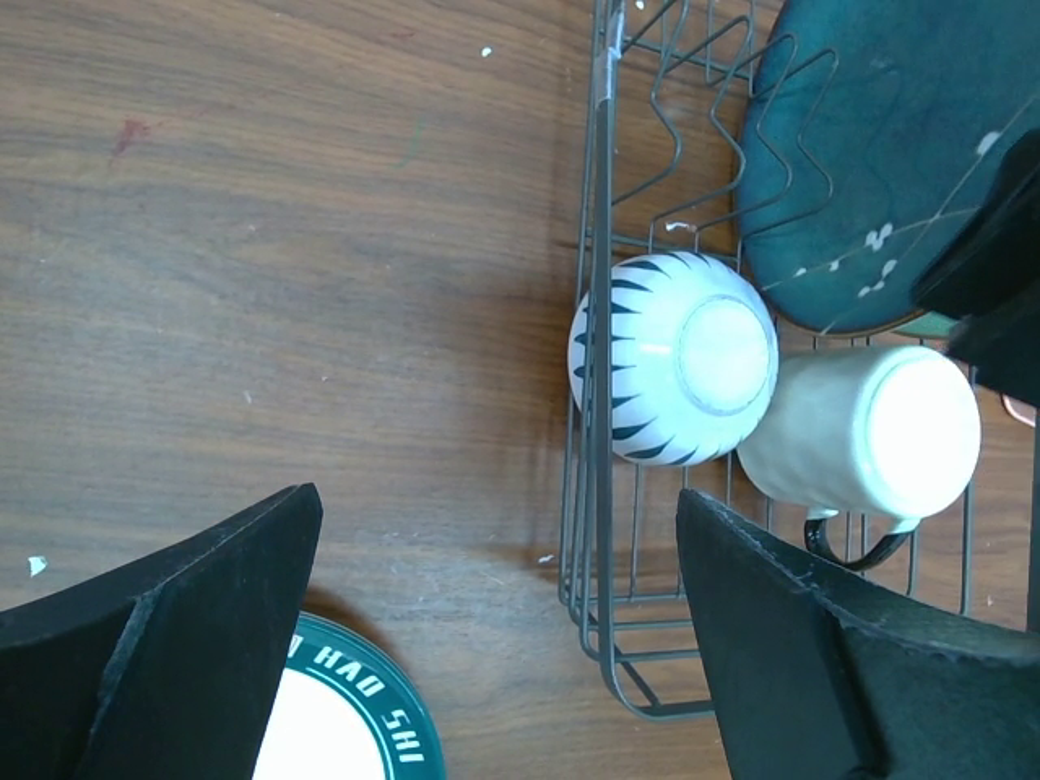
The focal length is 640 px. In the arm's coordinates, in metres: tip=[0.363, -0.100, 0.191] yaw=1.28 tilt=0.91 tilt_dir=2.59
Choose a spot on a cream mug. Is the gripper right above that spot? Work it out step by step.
Cream mug: pixel (871, 429)
Where the gripper would land: (393, 452)
Offset right in the picture ≈ 0.198 m
Offset up in the picture ≈ 0.013 m
Picture right, in the arm's axes = (cos(yaw), sin(yaw)) = (cos(1.28), sin(1.28)) = (0.287, 0.958)
Picture up, in the arm's axes = (-sin(yaw), cos(yaw)) = (-0.958, 0.287)
Move = offset right × picture right + offset up × picture up = 0.198 × (0.287, 0.958) + 0.013 × (-0.958, 0.287) = (0.044, 0.193) m
Goal = tip + move = (0.363, -0.100) + (0.044, 0.193) = (0.407, 0.093) m
Length of the move = √(0.044² + 0.193²) = 0.198 m
Lined up (within 0.02 m)? 0.198 ≥ 0.02, so no
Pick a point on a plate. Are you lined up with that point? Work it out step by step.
Plate: pixel (930, 98)
Where the gripper would land: (393, 452)
Offset right in the picture ≈ 0.217 m
Offset up in the picture ≈ 0.162 m
Picture right, in the arm's axes = (cos(yaw), sin(yaw)) = (cos(1.28), sin(1.28)) = (0.287, 0.958)
Picture up, in the arm's axes = (-sin(yaw), cos(yaw)) = (-0.958, 0.287)
Move = offset right × picture right + offset up × picture up = 0.217 × (0.287, 0.958) + 0.162 × (-0.958, 0.287) = (-0.093, 0.254) m
Goal = tip + move = (0.363, -0.100) + (-0.093, 0.254) = (0.270, 0.154) m
Length of the move = √((-0.093)² + 0.254²) = 0.270 m
Lined up (within 0.02 m)? 0.270 ≥ 0.02, so no
